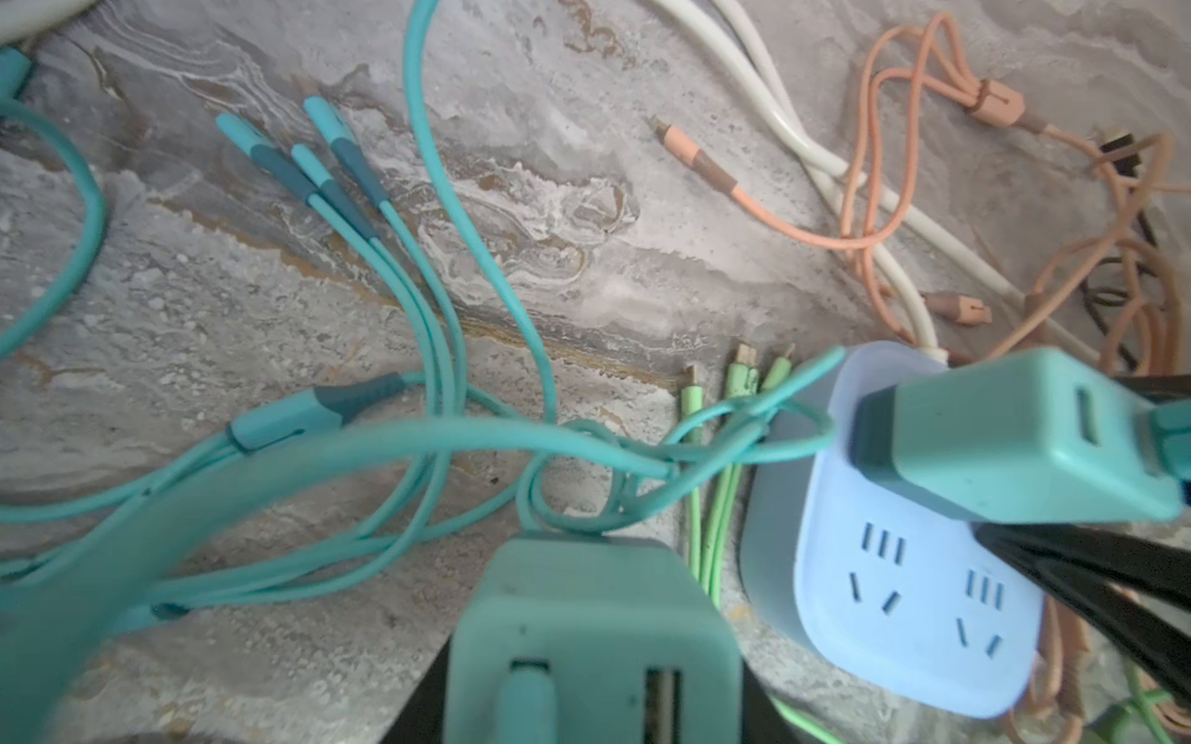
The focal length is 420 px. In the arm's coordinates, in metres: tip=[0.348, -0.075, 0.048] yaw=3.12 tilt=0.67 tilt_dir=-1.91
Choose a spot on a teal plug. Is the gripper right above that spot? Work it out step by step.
Teal plug: pixel (593, 643)
Going straight down, the gripper lands at: (581, 622)
Offset right in the image: about -0.008 m (measured parallel to the ground, though from here the point appears right of the landing spot)
Offset up in the image: about 0.012 m (measured parallel to the ground, though from here the point appears below the landing spot)
Image right, in the arm's axes = (cos(yaw), sin(yaw)) = (cos(3.12), sin(3.12)) = (-1.000, 0.022)
Image up, in the arm's axes = (-sin(yaw), cos(yaw)) = (-0.022, -1.000)
Move = offset right * image right + offset up * image up = -0.008 * (-1.000, 0.022) + 0.012 * (-0.022, -1.000) = (0.008, -0.012) m
Target = tip + move = (0.348, -0.075) + (0.008, -0.012) = (0.356, -0.087) m
Distance to move = sqrt(0.008^2 + (-0.012)^2) = 0.014 m
Lined up (within 0.02 m)? 0.014 < 0.02, so yes
